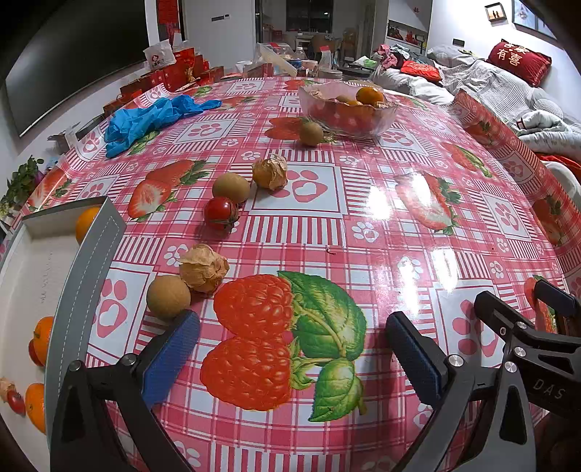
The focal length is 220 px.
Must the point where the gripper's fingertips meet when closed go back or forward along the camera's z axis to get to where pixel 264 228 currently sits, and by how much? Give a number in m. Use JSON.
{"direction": "forward", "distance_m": 0.022}

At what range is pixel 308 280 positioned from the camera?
129mm

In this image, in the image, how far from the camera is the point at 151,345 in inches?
2.89

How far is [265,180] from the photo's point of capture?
0.163 meters

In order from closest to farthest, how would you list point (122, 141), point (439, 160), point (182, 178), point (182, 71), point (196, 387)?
point (196, 387) → point (182, 178) → point (439, 160) → point (122, 141) → point (182, 71)

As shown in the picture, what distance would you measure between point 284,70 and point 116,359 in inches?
30.07

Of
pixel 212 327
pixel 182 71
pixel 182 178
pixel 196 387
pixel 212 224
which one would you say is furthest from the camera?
pixel 182 71

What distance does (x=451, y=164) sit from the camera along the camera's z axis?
0.736ft

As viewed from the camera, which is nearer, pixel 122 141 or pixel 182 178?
pixel 182 178

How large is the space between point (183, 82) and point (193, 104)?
7.294 feet

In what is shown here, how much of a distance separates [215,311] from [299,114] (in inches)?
11.32

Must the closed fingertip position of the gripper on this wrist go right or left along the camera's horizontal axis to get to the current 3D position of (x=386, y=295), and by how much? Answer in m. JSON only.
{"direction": "right", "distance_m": 0.057}

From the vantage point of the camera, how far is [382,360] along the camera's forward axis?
0.101 m

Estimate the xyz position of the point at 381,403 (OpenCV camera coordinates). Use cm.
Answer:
(4.5, 7.9, 8.6)

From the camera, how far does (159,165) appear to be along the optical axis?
20.8cm

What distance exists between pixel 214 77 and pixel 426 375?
9.580ft

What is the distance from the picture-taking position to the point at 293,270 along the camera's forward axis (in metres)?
0.133

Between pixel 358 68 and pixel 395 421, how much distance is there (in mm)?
2537

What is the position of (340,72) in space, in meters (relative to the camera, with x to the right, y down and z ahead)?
(0.143, -0.528, 0.507)

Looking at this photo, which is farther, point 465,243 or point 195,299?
point 465,243

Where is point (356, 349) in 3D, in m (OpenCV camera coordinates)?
(0.034, 0.053, 0.105)

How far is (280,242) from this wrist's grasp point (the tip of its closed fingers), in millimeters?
42

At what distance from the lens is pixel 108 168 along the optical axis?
220 mm

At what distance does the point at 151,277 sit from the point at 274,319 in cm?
8.8

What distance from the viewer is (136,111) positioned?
1.002 ft

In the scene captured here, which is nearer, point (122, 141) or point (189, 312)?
point (189, 312)

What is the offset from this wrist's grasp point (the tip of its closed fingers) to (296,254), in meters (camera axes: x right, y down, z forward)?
(0.003, -0.031, 0.010)
